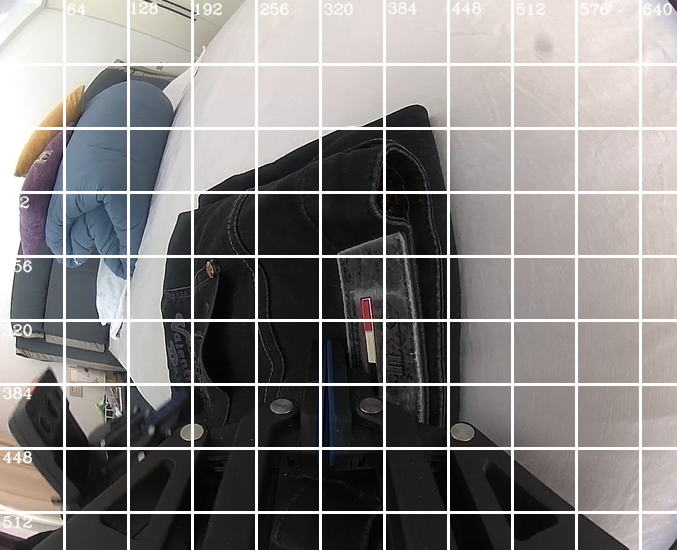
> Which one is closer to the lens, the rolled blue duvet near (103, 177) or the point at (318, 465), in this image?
the point at (318, 465)
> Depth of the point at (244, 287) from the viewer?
158mm
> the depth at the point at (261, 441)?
61mm
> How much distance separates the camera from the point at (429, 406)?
91mm
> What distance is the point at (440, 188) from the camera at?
105mm
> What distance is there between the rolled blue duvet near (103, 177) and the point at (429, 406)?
1022mm
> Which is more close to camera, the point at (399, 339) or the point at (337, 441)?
the point at (337, 441)
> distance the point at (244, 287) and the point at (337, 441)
112mm
